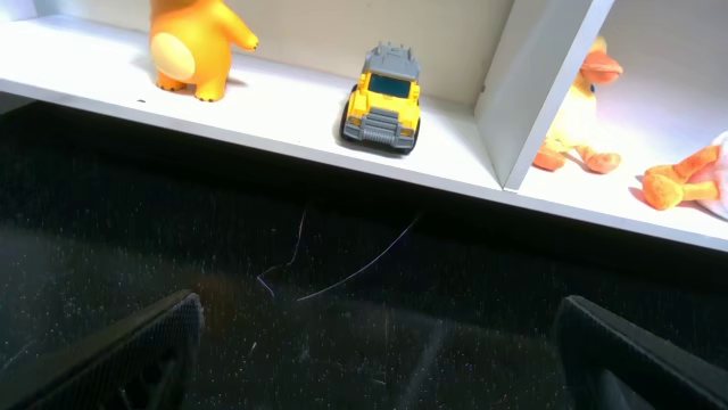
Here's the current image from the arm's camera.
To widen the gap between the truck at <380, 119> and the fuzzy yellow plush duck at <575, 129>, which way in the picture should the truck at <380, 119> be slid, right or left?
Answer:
left
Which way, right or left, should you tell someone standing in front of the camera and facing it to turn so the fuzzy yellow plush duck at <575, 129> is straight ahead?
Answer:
left
